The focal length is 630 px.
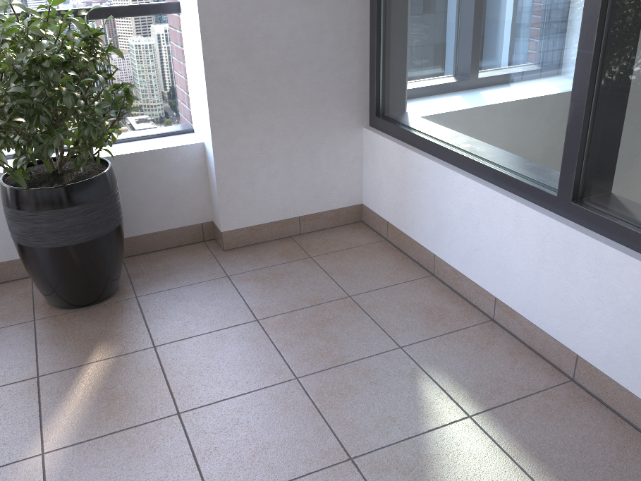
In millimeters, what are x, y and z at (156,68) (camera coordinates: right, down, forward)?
(-758, -792, 2863)

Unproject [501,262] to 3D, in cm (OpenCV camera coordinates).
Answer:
(65, 8, 226)

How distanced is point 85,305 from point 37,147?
708 millimetres

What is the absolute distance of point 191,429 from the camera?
1.88 m

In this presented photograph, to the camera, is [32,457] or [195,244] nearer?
[32,457]

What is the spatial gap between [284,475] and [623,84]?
1.41 metres

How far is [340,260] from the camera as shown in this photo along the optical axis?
2856mm

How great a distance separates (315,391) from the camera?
203 cm

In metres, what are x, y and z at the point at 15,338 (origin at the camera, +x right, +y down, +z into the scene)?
(-1.16, 0.37, 2.35)

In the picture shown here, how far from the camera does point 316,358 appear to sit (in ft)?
7.17

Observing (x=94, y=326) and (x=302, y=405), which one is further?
(x=94, y=326)

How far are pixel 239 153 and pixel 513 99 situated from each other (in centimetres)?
124

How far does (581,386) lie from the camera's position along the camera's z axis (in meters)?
2.02

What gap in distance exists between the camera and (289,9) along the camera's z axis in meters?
2.67

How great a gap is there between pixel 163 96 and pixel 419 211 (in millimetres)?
1311

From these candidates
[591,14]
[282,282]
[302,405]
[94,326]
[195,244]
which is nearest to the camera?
[591,14]

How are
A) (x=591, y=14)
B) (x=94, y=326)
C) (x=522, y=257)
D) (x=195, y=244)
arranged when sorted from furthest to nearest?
(x=195, y=244) > (x=94, y=326) > (x=522, y=257) > (x=591, y=14)

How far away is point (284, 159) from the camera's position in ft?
9.61

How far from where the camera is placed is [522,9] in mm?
2007

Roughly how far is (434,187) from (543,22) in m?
0.80

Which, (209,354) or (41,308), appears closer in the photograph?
(209,354)

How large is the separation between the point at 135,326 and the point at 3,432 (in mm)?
625

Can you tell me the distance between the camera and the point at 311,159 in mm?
2989
